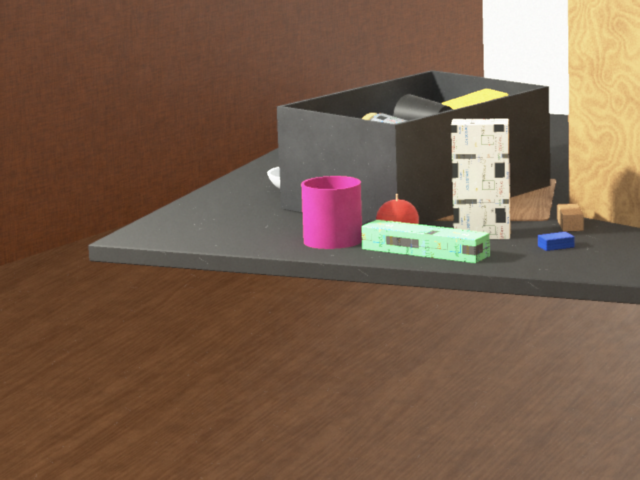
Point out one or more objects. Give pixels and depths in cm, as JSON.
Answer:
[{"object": "box", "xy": [481, 176], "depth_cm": 369.5}]

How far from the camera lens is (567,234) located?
12.002ft

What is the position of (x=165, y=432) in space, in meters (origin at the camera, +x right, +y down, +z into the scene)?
(-0.368, 0.459, 5.744)

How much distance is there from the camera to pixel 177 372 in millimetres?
6202

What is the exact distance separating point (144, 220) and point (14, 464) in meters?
1.78

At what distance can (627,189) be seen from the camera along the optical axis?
147.92 inches

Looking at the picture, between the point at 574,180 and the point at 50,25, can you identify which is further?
the point at 50,25

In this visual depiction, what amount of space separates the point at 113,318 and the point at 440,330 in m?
0.93

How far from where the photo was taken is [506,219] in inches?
145.97

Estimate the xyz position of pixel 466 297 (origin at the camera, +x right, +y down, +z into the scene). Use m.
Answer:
(0.412, 0.162, 6.785)

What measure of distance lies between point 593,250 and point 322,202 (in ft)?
1.37

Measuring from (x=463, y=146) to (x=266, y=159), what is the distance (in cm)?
71.5

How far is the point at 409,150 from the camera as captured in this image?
3.77 metres

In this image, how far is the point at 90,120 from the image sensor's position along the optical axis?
7.55 m

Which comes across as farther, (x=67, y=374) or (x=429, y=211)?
(x=67, y=374)

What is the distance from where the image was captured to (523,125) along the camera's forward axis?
396.4cm

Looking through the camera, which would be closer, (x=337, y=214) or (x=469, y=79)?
(x=337, y=214)

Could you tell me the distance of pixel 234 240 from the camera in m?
3.77
